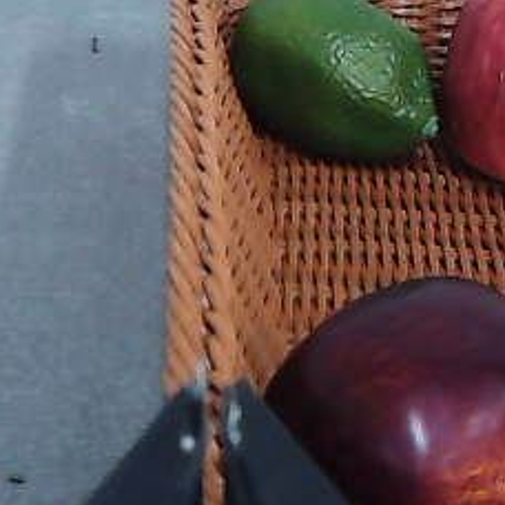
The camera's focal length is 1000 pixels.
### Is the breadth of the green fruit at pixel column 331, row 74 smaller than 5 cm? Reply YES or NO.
NO

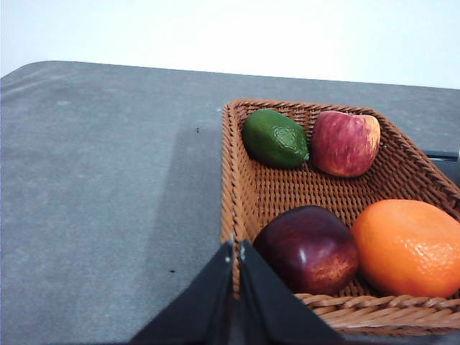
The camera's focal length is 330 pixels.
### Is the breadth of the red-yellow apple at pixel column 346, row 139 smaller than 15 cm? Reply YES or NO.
YES

